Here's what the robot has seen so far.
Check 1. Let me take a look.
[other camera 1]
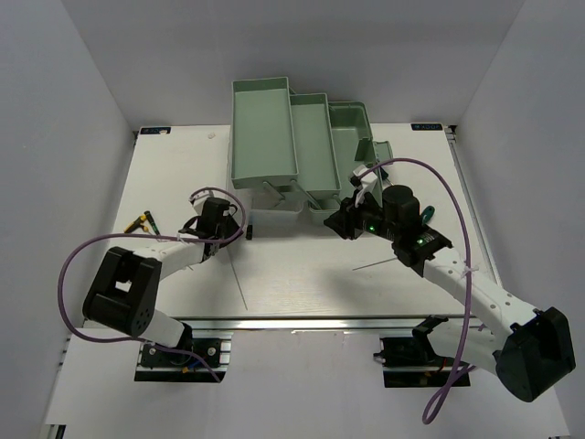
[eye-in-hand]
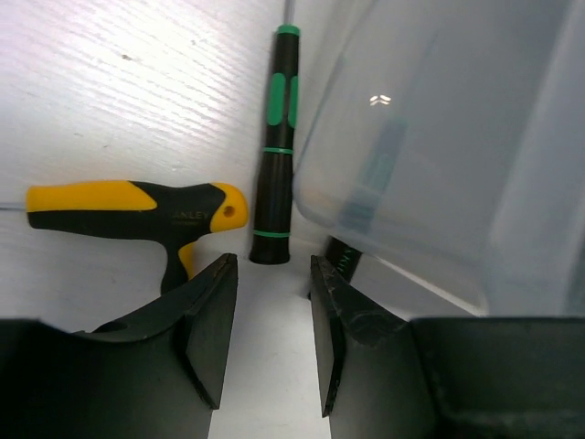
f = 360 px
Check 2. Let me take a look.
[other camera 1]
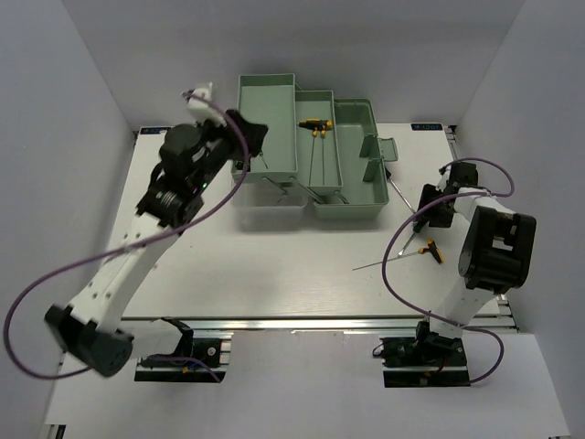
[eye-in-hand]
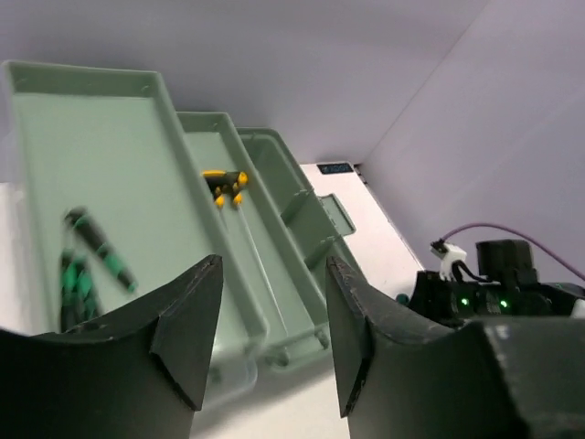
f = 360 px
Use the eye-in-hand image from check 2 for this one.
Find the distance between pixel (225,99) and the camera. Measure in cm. ~60.9 cm
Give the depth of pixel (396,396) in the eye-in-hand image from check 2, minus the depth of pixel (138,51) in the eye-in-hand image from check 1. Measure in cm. -7.2 cm
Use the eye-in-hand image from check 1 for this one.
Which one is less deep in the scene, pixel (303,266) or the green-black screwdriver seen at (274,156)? the green-black screwdriver seen at (274,156)
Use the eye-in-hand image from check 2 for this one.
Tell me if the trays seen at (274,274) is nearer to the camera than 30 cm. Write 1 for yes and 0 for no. 0
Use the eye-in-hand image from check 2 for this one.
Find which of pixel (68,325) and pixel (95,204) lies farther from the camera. pixel (95,204)
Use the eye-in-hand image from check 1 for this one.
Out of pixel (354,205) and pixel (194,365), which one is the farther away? pixel (354,205)
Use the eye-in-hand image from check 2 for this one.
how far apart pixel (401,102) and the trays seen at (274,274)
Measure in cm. ~57.2 cm
